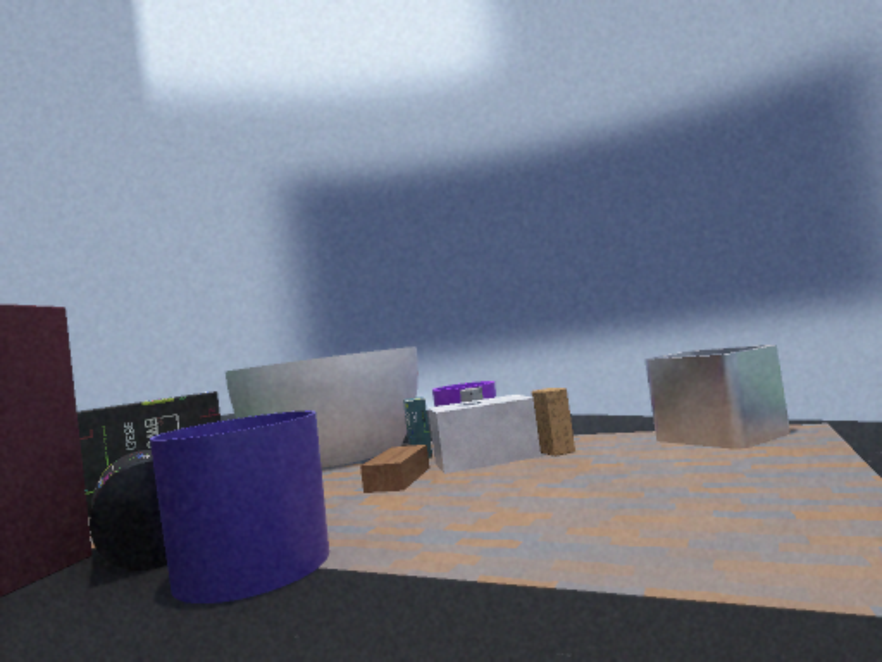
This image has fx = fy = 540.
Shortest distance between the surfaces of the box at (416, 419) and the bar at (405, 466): 3.6 centimetres
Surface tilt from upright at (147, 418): 0°
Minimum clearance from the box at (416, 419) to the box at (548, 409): 10.7 centimetres
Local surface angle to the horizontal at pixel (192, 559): 88°
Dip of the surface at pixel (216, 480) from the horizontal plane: 89°
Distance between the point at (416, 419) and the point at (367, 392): 5.8 centimetres
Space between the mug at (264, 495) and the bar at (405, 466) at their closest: 6.3 centimetres
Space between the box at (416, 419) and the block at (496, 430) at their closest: 3.0 centimetres
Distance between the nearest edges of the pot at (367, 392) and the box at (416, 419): 2.4 centimetres
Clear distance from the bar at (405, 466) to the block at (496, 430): 0.8 centimetres
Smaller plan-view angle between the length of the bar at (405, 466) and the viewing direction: 15°
